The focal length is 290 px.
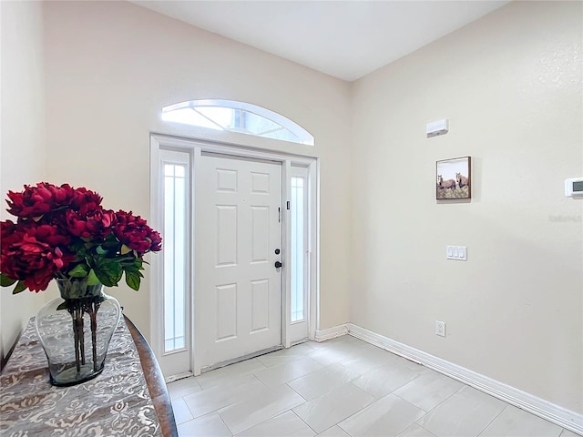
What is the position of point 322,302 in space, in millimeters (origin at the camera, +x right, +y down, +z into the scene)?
(362, 970, 3377)

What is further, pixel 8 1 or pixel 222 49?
pixel 222 49

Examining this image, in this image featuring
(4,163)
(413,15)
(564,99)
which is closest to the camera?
(4,163)

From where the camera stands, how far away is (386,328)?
3152 mm

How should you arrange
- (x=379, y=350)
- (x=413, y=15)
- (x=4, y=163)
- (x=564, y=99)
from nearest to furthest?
(x=4, y=163)
(x=564, y=99)
(x=413, y=15)
(x=379, y=350)

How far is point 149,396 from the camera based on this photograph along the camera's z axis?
83 cm

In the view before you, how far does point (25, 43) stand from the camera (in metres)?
1.51

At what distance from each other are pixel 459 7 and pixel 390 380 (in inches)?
121

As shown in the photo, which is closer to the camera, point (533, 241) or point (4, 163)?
point (4, 163)

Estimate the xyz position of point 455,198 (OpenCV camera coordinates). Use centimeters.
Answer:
(145, -17, 260)

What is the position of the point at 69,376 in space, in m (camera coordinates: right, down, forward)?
(-0.69, 0.49, 0.92)

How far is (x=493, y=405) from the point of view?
2.18 m

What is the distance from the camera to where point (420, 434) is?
1870mm

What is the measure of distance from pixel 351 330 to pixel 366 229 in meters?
1.23

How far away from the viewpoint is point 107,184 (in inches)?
85.6

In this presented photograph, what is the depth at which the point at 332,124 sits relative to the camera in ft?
11.3

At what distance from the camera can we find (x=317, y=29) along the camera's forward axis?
2.56 metres

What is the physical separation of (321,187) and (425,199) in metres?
1.10

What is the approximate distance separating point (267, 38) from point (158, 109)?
119cm

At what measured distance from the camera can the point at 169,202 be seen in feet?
8.34

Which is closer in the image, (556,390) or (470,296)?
(556,390)

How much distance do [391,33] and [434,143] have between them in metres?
1.06

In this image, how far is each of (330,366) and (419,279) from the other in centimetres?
120
